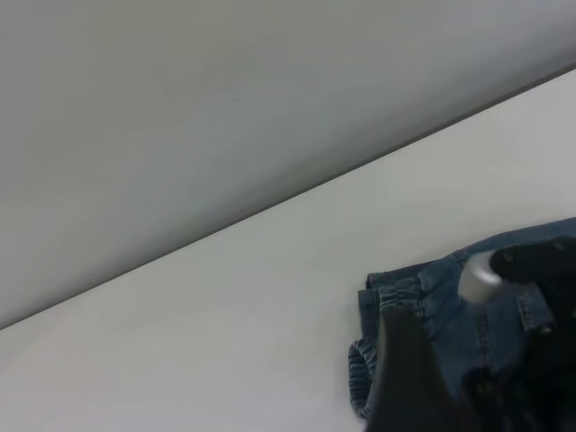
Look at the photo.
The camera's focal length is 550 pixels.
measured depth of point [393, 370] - 10 cm
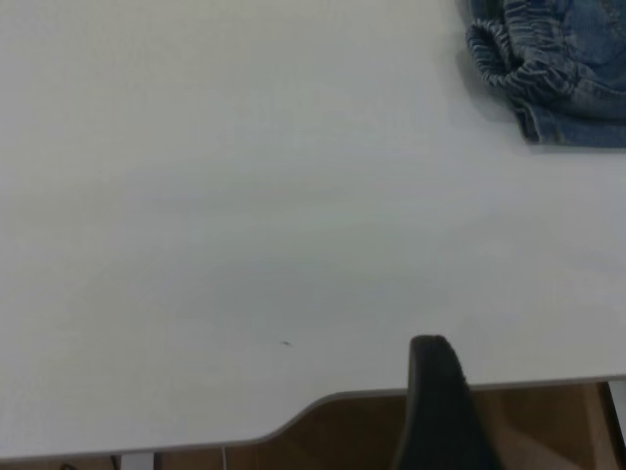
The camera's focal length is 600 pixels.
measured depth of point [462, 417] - 9 cm
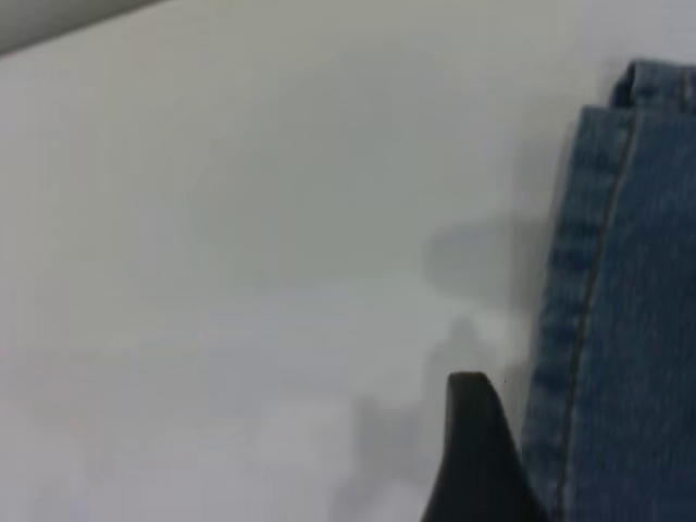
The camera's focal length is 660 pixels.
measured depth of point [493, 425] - 10 cm
